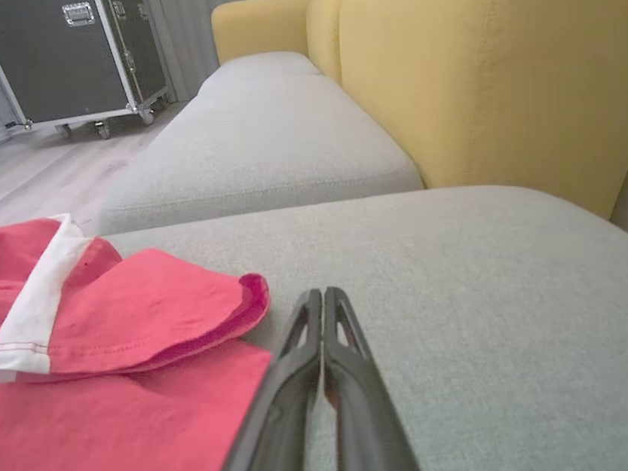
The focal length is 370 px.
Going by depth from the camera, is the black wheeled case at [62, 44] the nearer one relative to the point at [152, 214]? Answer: no
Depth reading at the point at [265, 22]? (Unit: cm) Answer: 245.7
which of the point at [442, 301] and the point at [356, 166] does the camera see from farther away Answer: point at [356, 166]
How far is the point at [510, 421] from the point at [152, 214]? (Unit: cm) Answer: 56.7
